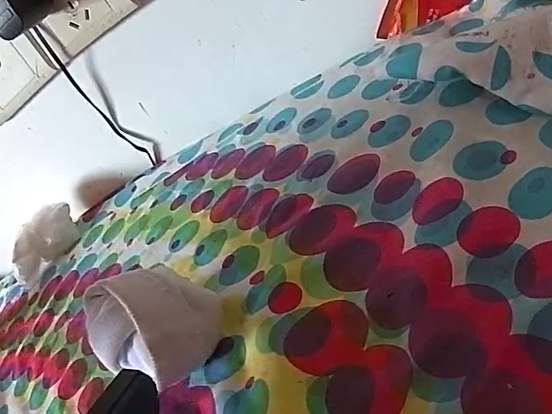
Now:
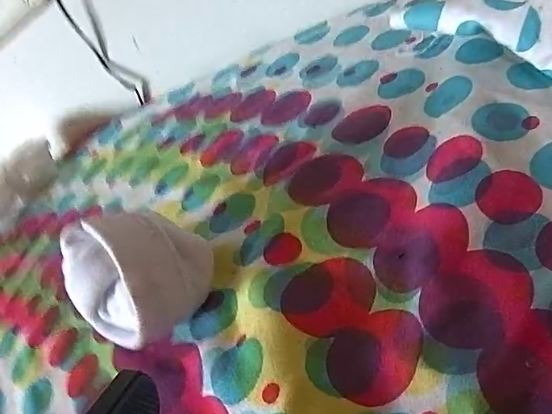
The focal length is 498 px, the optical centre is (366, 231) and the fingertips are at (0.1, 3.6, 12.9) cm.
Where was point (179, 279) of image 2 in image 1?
[191, 329]
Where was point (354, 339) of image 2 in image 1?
[350, 374]
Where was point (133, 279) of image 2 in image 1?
[148, 331]
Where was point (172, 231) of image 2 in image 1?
[184, 286]
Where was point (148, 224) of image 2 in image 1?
[161, 280]
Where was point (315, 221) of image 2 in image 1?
[313, 269]
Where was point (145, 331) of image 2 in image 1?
[162, 377]
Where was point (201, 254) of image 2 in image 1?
[211, 305]
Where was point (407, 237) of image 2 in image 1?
[396, 277]
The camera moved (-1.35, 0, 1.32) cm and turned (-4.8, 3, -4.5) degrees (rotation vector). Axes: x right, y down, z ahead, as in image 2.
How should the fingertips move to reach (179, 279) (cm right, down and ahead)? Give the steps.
Match in image 1: (191, 329)
Lens distortion: too large to triangulate
Estimated depth ~ 17.0 cm
Right of the camera ~ -6.8 cm
Down from the camera ~ 1.7 cm
From the fingertips = (right, down, depth) - fingertips = (-6.8, 1.7, 17.0) - (0.1, 3.6, 12.9) = (-6.9, -1.9, 4.1) cm
Is that point where the fingertips would close? no
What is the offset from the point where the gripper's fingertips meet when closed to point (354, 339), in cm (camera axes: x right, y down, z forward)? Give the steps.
Match in image 1: (350, 374)
Lens distortion: small
Without the rotation = (350, 374) rotated by (4.8, -3, 4.5) degrees = (315, 328)
Parallax in x = 315 - 354 = -39 px
Pixels from centre = 315 - 366 = -51 px
Depth = (focal length * move right - pixels from centre * move ahead) / parallax = (498 * (-1.35) - (-51) * 1.32) / (-39) = (-672.3 - (-67.32)) / (-39) = -604.98 / (-39) = 15.5 cm
Right of the camera = (x - centre x) * depth / focal length = (354 - 366) * 15.5 / 498 = -0.4 cm
Down from the camera = (y - centre y) * depth / focal length = (339 - 231) * 15.5 / 498 = 3.4 cm
From the fingertips = (right, down, depth) - fingertips = (-0.4, 3.4, 15.5) - (0.1, 3.6, 12.9) = (-0.5, -0.2, 2.6) cm
Is that point where the fingertips would close? no
